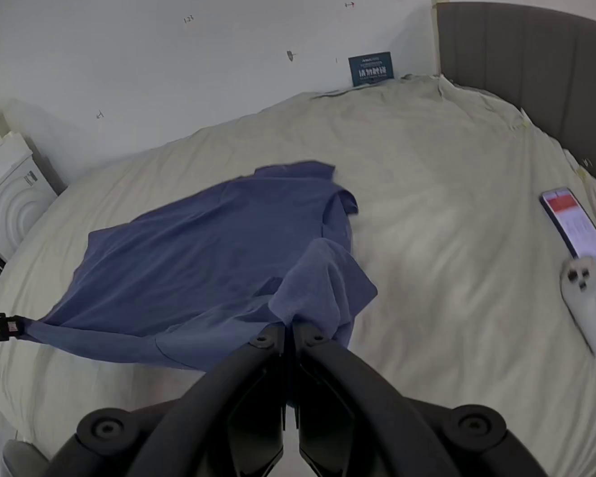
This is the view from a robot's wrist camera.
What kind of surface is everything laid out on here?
Things are laid out on a bed covered with a pale, wrinkled sheet.
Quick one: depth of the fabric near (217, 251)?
approximately 35.9 cm
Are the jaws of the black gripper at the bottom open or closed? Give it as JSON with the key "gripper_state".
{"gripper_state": "closed"}
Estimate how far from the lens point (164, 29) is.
approximately 68.7 cm
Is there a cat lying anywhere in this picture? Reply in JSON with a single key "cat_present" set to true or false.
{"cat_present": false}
